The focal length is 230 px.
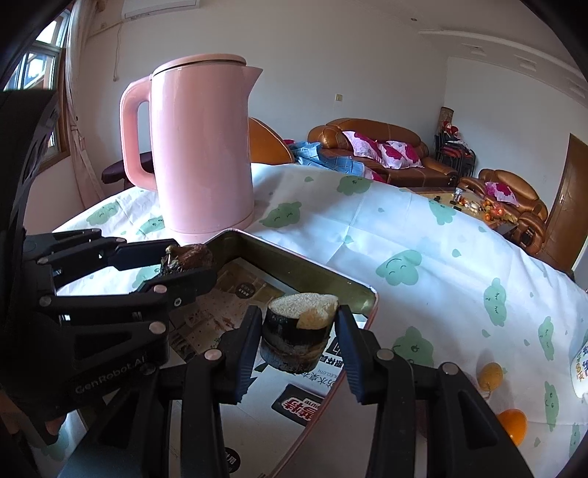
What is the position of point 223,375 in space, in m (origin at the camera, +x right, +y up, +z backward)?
(-0.026, -0.044, -0.070)

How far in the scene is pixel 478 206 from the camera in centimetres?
138.0

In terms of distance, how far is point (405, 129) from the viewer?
2672mm

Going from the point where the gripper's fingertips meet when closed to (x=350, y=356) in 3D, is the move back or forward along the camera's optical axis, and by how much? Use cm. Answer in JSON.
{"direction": "back", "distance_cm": 4.4}

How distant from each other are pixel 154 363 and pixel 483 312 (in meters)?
0.30

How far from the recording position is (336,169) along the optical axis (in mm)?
1341

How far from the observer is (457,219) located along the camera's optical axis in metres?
0.25

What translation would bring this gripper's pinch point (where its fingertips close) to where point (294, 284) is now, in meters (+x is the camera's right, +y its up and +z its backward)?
(-0.003, 0.008, -0.073)

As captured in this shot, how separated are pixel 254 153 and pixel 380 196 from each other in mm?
968

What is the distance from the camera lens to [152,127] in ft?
0.67

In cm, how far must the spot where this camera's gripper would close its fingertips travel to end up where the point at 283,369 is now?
3.3

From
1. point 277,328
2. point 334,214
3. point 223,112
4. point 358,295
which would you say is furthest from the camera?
point 334,214

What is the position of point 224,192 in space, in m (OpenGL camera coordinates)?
(-0.086, 0.073, -0.254)

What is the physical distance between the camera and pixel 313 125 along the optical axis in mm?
2344

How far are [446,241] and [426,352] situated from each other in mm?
156

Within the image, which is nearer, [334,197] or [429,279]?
[429,279]

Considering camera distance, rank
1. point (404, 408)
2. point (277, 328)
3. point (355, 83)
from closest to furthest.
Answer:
point (404, 408) < point (277, 328) < point (355, 83)

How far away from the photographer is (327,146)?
216.9 centimetres

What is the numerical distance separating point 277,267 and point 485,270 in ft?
0.86

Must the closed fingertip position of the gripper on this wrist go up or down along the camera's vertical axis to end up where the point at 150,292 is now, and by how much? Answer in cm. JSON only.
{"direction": "up", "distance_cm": 1.8}

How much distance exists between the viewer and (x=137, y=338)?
63 mm

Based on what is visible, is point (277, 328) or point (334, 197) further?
point (334, 197)

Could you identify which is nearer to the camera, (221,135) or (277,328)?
(277,328)

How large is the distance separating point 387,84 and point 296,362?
356.2 centimetres

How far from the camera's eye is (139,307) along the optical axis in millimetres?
79

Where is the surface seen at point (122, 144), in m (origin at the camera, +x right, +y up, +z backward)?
(-0.244, 0.152, -0.217)

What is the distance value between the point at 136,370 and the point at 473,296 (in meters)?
0.31
